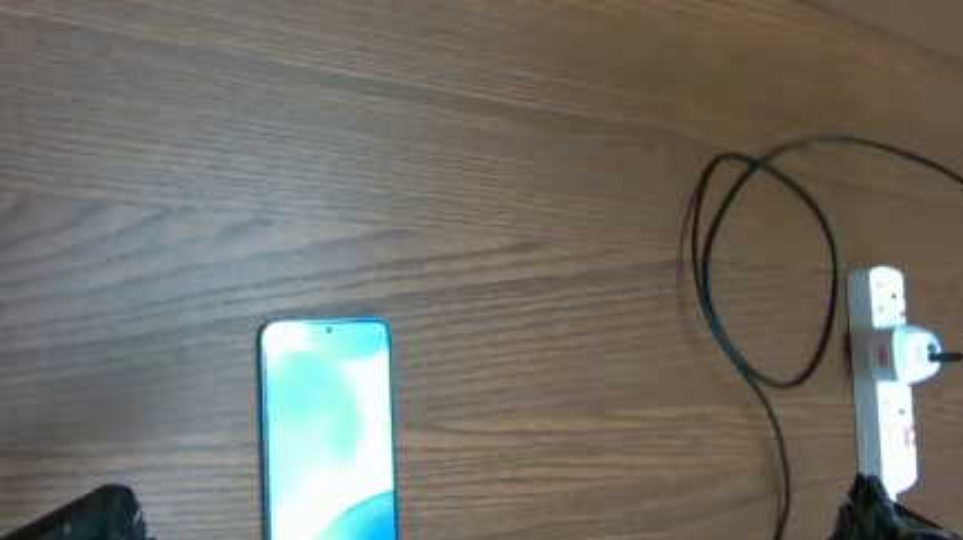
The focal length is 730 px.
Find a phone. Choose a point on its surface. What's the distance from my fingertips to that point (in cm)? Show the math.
Where the fingertips would meet: pixel (492, 528), depth ≈ 9.5 cm
Phone: pixel (328, 390), depth ≈ 41.0 cm
Ahead = object depth - fingertip depth = 41.0 - 9.5 = 31.5 cm
Right of the fingertips ≈ -9.7 cm
Down from the fingertips ≈ 3.3 cm
Distance = sqrt(ahead^2 + right^2 + down^2) = sqrt(31.5^2 + (-9.7)^2 + 3.3^2) = 33.1 cm
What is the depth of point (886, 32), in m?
0.762
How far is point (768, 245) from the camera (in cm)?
63.3
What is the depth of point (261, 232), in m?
0.406
